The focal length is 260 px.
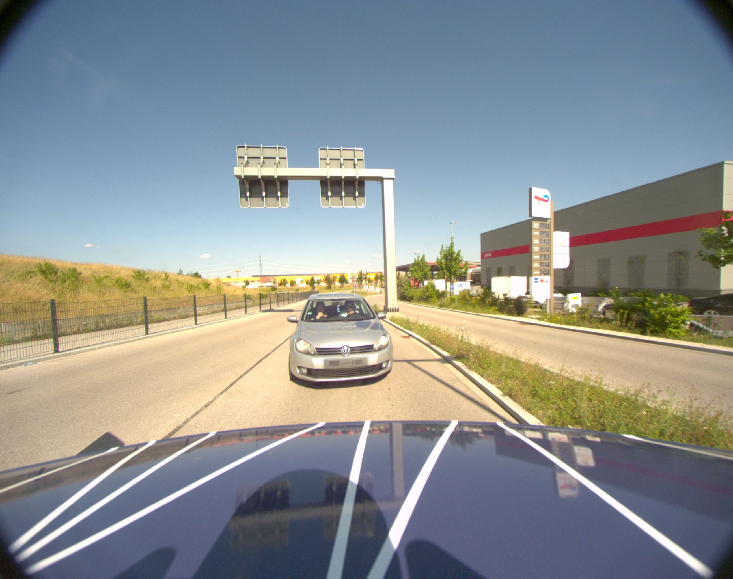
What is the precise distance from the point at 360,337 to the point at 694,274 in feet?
86.3

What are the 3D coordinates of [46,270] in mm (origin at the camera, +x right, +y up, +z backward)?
(-21537, 1428, -17229)

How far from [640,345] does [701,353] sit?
1064 mm

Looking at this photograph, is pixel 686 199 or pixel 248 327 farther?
pixel 686 199

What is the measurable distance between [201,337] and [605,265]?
31047 millimetres

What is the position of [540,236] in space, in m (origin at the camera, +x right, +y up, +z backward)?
(8.20, 2.65, -12.26)

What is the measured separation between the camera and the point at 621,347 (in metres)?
6.90

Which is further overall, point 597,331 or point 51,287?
point 51,287

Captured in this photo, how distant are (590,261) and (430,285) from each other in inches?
589

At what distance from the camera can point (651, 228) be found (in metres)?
19.9

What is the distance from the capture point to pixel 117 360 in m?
6.40

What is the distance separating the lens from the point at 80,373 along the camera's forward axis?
5.38m

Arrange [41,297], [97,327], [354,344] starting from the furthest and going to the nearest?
1. [41,297]
2. [97,327]
3. [354,344]

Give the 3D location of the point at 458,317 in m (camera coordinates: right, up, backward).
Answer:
(4.91, -1.37, -14.00)

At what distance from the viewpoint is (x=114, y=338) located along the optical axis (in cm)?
976

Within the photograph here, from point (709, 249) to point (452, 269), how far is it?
1365 cm

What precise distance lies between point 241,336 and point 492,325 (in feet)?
33.0

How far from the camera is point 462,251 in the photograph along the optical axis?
20327 millimetres

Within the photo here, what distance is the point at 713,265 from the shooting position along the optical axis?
775cm

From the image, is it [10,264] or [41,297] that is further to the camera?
[10,264]

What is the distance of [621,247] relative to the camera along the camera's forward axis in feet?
72.1

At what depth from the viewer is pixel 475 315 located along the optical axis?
550 inches

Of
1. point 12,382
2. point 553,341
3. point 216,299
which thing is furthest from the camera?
point 216,299
